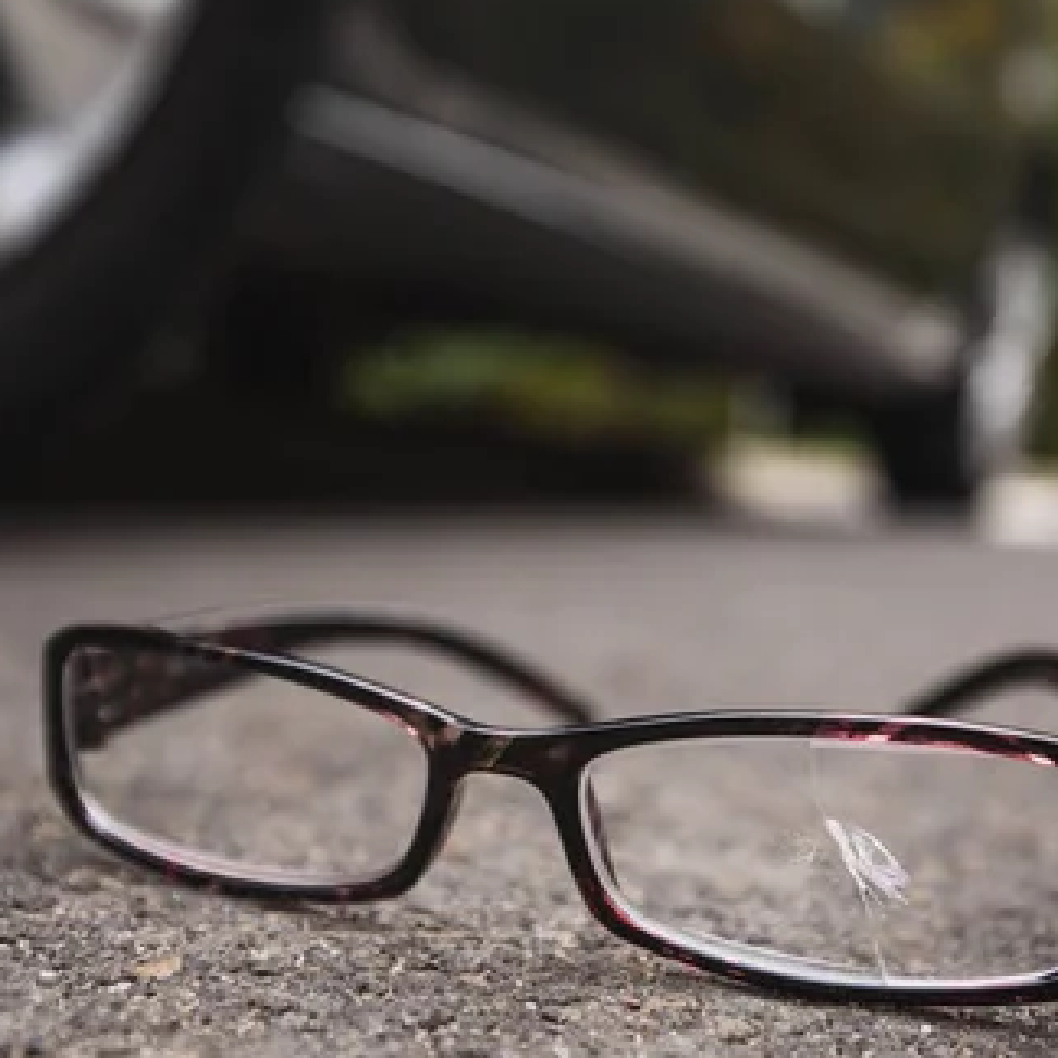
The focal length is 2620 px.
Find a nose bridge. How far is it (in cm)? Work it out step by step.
Position in the image: (507, 755)
Edge pixels: (455, 742), (556, 765)
Apparent size = sqrt((556 - 455)^2 + (765 - 742)^2) = 104 px
Real size: about 1.1 cm
Distance from the camera = focal length * real size / apparent size = 2620 * 1.1 / 104 = 27.7 cm
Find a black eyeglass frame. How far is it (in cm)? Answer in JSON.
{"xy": [582, 739], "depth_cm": 27.1}
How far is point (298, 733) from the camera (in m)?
0.385
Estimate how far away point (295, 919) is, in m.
0.287
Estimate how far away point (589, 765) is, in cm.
27.2
